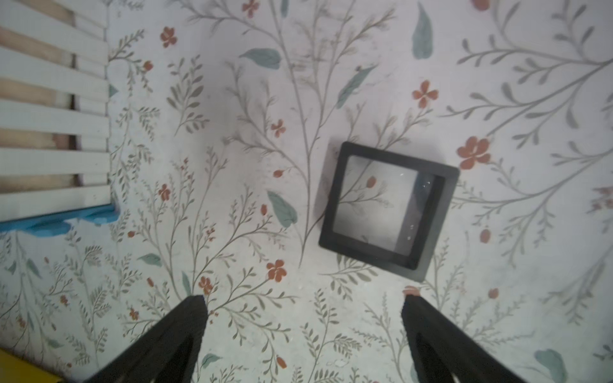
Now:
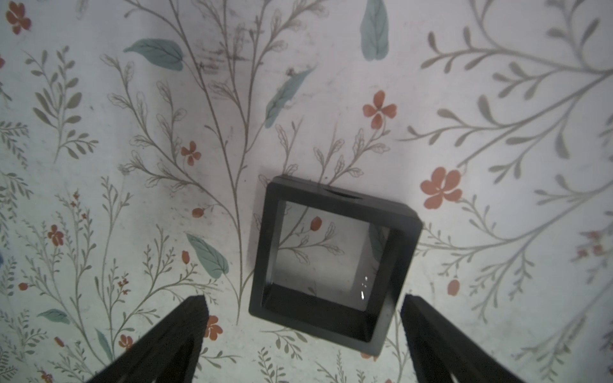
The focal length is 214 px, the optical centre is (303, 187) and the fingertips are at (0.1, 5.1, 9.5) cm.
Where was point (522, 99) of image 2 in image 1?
[537, 84]
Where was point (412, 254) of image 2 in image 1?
[448, 205]
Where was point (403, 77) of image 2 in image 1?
[443, 70]
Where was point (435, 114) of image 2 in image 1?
[468, 96]
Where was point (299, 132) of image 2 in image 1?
[362, 111]
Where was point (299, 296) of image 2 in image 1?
[355, 240]
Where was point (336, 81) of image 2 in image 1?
[392, 74]
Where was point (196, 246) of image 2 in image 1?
[273, 201]
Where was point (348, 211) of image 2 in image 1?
[403, 162]
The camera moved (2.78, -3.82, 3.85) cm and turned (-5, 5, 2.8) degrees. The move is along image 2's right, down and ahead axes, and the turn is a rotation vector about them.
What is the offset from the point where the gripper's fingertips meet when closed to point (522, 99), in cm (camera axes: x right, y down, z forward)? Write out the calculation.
In image 1: (537, 84)
Lens distortion: small, but non-square pixels can throw off triangulation
Depth by eye ≈ 9.2 cm
Right of the camera ≈ 9.4 cm
Down from the camera ≈ -3.6 cm
From the fingertips = (right, down, depth) - fingertips = (9.4, -3.6, 9.2) - (0.1, 5.1, 9.5) = (9.3, -8.7, -0.3) cm
Between the fingers? no
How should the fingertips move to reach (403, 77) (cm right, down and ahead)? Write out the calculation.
In image 1: (443, 70)
Lens distortion: small, but non-square pixels can throw off triangulation
Depth by eye ≈ 9.8 cm
Right of the camera ≈ 4.6 cm
Down from the camera ≈ -4.7 cm
From the fingertips = (right, down, depth) - fingertips = (4.6, -4.7, 9.8) - (0.1, 5.1, 9.5) = (4.5, -9.8, 0.3) cm
Between the fingers? no
